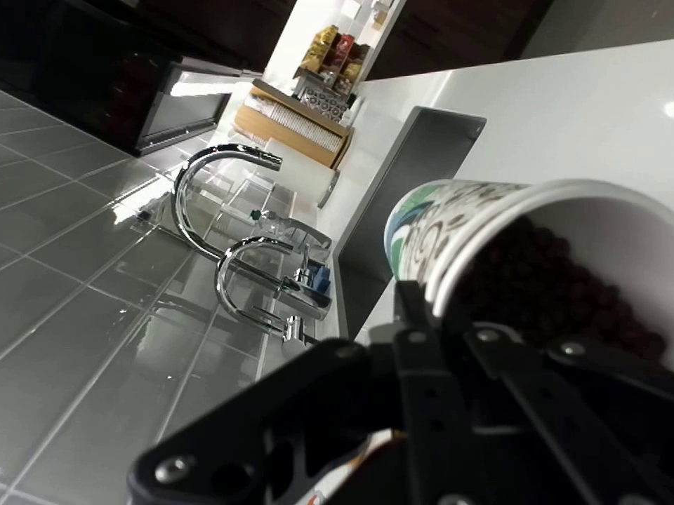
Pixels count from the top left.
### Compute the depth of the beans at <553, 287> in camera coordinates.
around 7.8 in

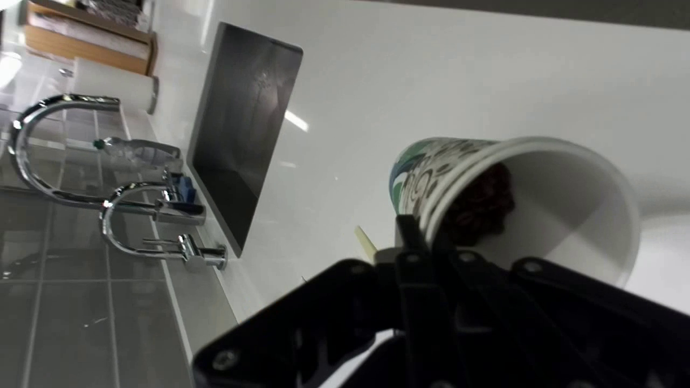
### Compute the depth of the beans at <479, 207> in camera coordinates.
around 8.2 in

